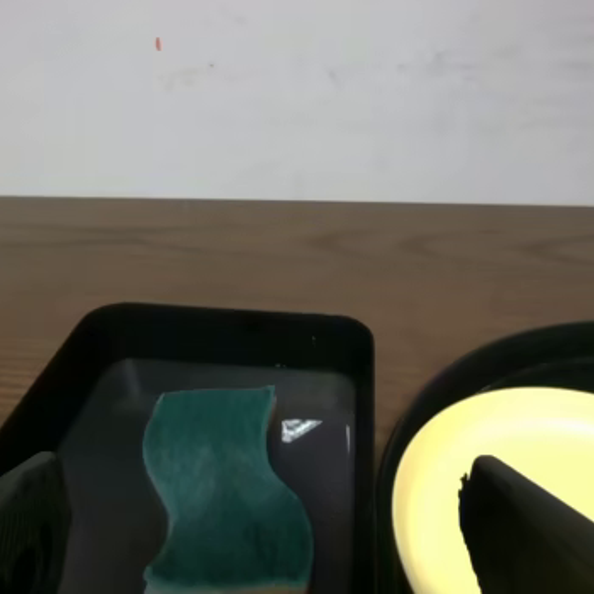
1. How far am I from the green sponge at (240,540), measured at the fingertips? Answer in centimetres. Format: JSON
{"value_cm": 15.5}
